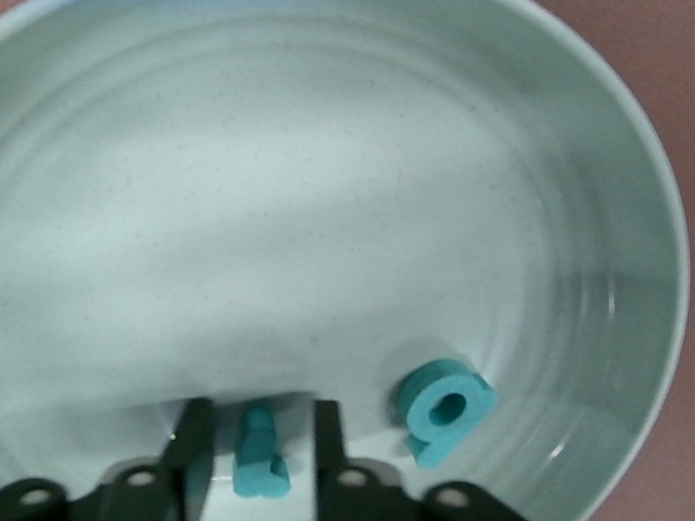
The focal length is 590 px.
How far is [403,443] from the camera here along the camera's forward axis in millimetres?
179

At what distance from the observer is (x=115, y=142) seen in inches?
4.80

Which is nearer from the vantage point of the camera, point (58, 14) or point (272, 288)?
point (58, 14)

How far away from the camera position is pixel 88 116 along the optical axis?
0.117 m

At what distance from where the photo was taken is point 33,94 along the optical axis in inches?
4.22

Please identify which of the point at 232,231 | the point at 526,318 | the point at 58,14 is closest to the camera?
the point at 58,14

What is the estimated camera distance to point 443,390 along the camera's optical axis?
0.167 metres

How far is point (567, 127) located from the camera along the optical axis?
133mm

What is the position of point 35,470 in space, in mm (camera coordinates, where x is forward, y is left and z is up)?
(152, 83, -56)

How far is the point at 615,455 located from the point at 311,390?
8.7cm

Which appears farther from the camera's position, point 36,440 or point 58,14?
point 36,440

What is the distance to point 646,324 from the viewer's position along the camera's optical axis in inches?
6.23

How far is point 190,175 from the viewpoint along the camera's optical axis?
130 millimetres

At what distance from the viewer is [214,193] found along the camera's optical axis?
0.133 m

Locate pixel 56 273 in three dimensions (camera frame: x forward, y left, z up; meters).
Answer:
(0.132, 0.068, -0.003)

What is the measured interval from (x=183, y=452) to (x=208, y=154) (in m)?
0.067

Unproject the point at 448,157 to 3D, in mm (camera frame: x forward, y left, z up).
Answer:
(143, -24, 25)

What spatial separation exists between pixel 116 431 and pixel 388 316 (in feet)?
0.259

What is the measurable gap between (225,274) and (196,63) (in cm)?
5.1

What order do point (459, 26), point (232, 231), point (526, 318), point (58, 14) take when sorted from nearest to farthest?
point (58, 14), point (459, 26), point (232, 231), point (526, 318)

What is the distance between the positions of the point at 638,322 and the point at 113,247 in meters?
0.135

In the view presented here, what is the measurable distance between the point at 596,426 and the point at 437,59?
0.380 ft
